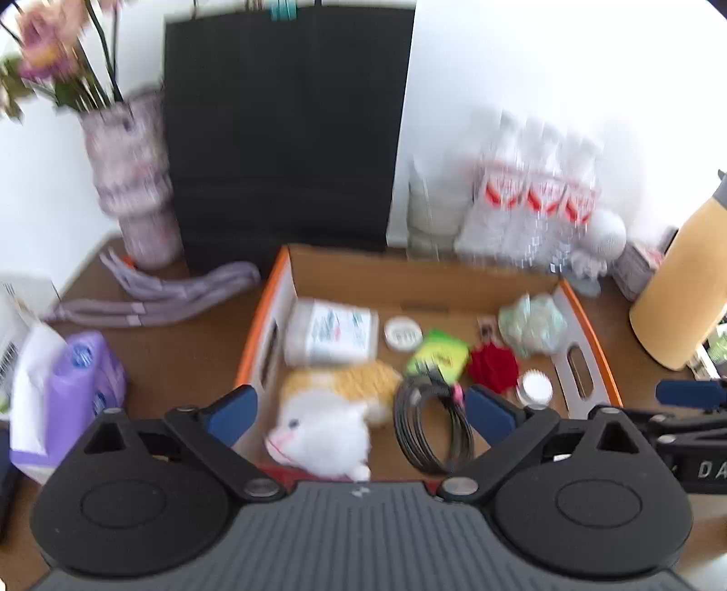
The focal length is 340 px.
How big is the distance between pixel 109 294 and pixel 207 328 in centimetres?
17.9

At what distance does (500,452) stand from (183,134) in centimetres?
37.6

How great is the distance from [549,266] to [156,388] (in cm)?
54.7

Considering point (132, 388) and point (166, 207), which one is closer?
point (132, 388)

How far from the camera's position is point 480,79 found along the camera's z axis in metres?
0.328

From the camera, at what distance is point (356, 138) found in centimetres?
29.3

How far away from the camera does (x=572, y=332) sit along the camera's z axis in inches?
12.75

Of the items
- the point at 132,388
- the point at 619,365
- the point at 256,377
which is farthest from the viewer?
the point at 619,365

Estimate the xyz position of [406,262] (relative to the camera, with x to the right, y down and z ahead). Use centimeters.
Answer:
(4.7, -4.4, 35.4)

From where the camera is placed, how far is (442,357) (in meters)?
0.322

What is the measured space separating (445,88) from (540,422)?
0.395 meters

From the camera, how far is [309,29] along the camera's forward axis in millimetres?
226

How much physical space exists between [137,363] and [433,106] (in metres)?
0.454

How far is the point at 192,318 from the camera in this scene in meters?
0.356

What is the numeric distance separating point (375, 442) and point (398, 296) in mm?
170

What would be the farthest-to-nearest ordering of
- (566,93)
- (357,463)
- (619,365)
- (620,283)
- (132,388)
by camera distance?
(620,283), (619,365), (566,93), (132,388), (357,463)

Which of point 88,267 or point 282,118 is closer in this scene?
point 282,118

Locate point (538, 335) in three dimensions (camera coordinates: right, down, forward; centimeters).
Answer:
(18.9, 3.4, 32.9)

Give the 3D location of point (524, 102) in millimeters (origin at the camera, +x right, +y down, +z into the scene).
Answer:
(206, -256, 340)

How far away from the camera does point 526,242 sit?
1.416 feet

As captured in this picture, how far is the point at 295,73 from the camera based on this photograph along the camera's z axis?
254mm

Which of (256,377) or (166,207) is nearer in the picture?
(256,377)

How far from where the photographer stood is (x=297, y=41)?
233mm
